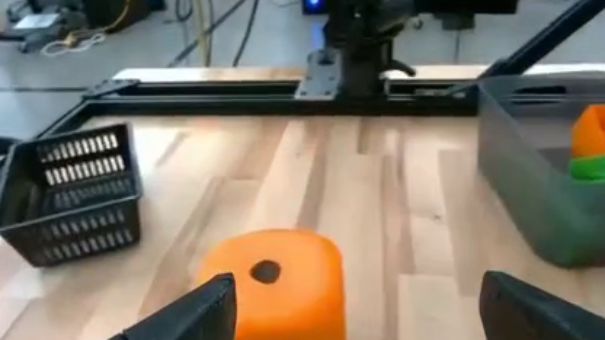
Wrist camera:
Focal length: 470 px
Depth reading at the orange dotted die at column 271, row 317?
a. 222 mm
b. 436 mm
Answer:
a.
Determine the additional camera distance of the surface at column 89, row 103 over the surface at column 583, row 262.
a. 160 mm
b. 301 mm
c. 564 mm
d. 86 mm
Answer:
b.
Does the surface at column 96, row 314 lie farther from the camera than the orange brick at column 602, row 128?
a. Yes
b. No
Answer:
b.
Report the point-to-point distance between the orange brick at column 602, row 128 and the surface at column 332, row 224.
a. 260 mm
b. 366 mm
Answer:
a.
